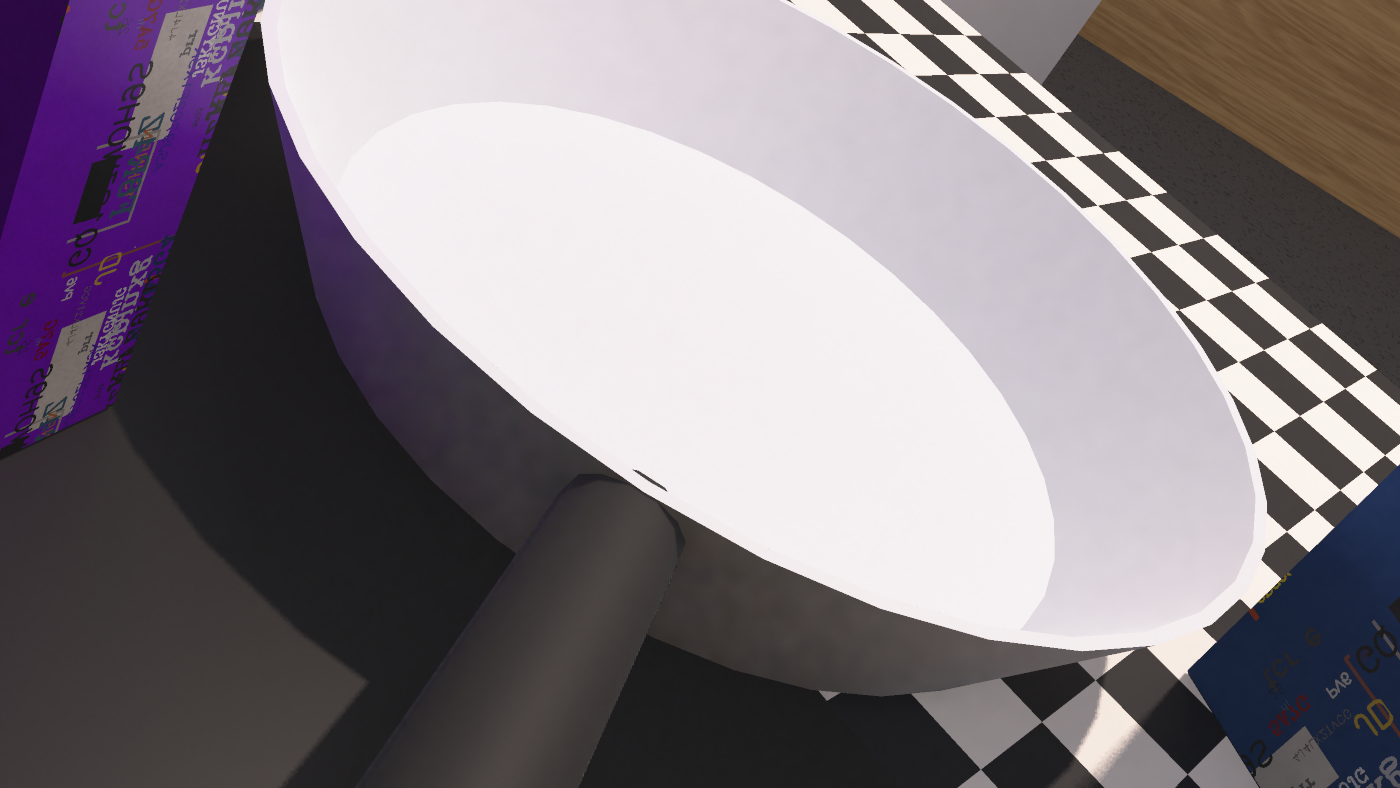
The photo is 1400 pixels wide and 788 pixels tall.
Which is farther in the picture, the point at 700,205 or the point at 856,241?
the point at 856,241

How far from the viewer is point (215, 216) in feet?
0.998

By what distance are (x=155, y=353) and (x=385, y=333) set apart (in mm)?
45

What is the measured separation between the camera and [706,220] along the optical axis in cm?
39.7

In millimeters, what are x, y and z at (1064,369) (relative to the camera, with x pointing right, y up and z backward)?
(96, 6, -399)

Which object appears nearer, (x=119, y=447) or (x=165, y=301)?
(x=119, y=447)

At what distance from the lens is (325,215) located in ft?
0.827

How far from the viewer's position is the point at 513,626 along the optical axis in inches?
7.28

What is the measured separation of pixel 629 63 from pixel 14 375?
8.88 inches

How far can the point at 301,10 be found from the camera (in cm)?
30.3

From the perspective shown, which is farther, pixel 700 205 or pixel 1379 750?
pixel 700 205

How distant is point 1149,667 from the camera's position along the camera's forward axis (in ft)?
1.153

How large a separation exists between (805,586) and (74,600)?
0.356 ft

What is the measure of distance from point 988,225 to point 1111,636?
183 millimetres

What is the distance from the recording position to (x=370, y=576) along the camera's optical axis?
0.829ft

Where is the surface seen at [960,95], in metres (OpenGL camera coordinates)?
(0.101, 0.116, -0.591)

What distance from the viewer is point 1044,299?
1.348 ft
